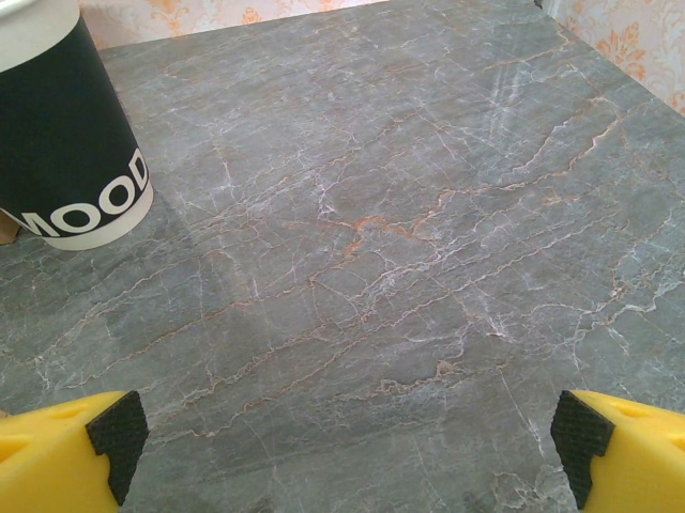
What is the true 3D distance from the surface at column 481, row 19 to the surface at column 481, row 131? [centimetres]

Straight line: 15.7cm.

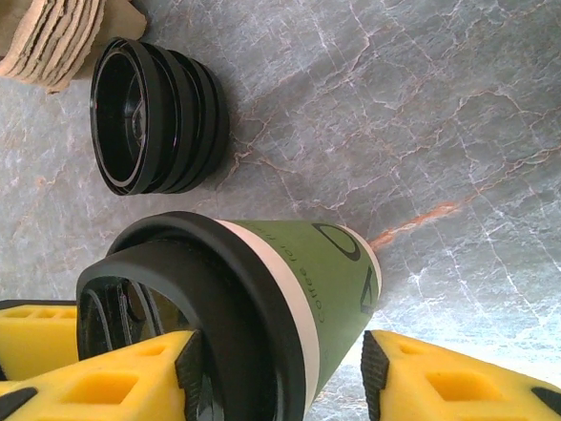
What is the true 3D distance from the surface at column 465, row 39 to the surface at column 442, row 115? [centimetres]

Straight line: 3.5cm.

